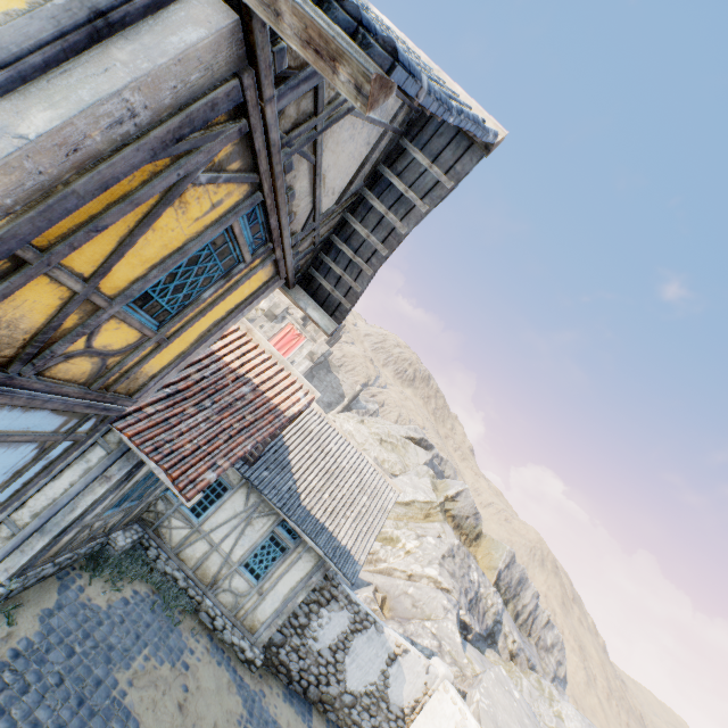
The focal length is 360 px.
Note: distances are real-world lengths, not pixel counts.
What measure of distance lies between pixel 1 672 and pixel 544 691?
26.7 metres

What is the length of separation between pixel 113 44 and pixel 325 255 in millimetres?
4112

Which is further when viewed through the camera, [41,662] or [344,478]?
[344,478]

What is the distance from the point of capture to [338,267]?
20.1ft

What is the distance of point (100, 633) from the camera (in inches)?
282

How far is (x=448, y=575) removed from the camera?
22.1 m

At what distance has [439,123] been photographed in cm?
502

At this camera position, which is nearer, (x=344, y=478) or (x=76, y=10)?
(x=76, y=10)

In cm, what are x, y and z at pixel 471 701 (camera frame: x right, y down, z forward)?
(400, 1255, 1355)

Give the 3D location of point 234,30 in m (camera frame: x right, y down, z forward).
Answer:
(-0.83, -2.14, 2.34)

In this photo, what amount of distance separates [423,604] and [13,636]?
58.8ft

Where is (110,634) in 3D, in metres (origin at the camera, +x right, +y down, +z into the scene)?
(-5.10, 5.44, 7.33)

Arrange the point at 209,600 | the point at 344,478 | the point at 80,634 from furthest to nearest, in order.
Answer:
the point at 344,478 > the point at 209,600 > the point at 80,634

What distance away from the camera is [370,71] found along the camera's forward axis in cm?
180

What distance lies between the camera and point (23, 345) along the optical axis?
2957mm

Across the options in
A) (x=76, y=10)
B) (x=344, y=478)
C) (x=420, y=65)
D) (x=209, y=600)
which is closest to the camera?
(x=76, y=10)

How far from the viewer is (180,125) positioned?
249 centimetres

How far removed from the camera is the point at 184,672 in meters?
8.05

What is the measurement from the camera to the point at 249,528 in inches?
424

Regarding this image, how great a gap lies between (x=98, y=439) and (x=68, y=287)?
4790 millimetres

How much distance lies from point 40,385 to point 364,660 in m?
12.7

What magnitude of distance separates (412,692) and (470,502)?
78.2 ft
